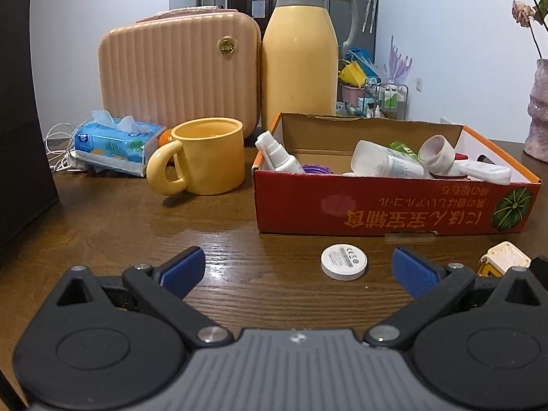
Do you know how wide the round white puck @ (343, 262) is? 0.040 m.
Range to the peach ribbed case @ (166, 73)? 0.438 m.
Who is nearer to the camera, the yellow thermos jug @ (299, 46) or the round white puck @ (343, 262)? The round white puck.
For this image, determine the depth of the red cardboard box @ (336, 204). 0.269 m.
